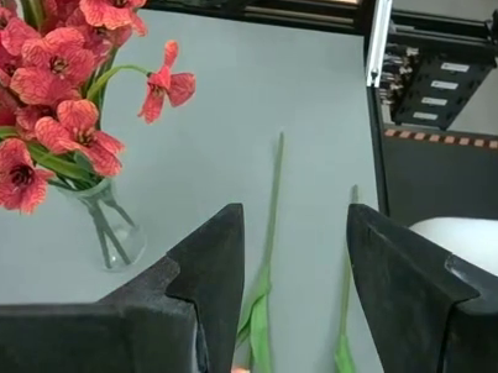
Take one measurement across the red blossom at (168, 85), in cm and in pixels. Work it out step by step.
Physical span ≈ 2.1 cm
Endpoints: (149, 75), (189, 97)
Span in pixels = sqrt((189 - 149)^2 + (97 - 75)^2) = 46 px
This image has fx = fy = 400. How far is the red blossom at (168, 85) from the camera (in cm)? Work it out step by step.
Depth = focal length * physical span / span in pixels = 400 * 2.1 / 46 = 18.3 cm
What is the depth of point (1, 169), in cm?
16.8
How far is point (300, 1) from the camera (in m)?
0.691
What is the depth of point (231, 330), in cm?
8.5
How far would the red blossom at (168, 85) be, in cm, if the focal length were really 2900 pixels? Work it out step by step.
Depth = focal length * physical span / span in pixels = 2900 * 2.1 / 46 = 132.4 cm
